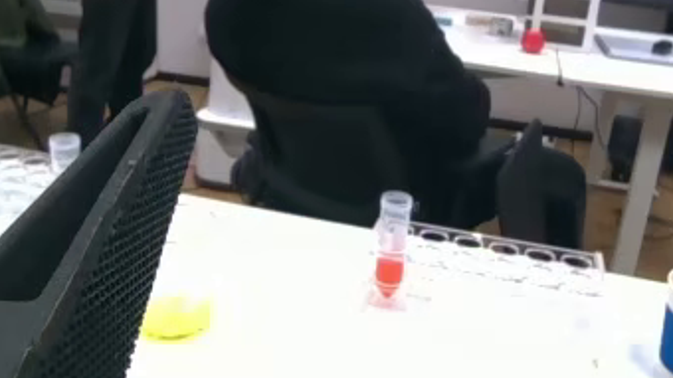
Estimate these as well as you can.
### From where this photo was taken, how far away is the surface at (624, 74)?
175.5 cm.

### depth from camera for the surface at (216, 228)
81.2 cm.

### closest to cam between the surface at (62, 105) and the surface at (604, 226)?
The surface at (604, 226).

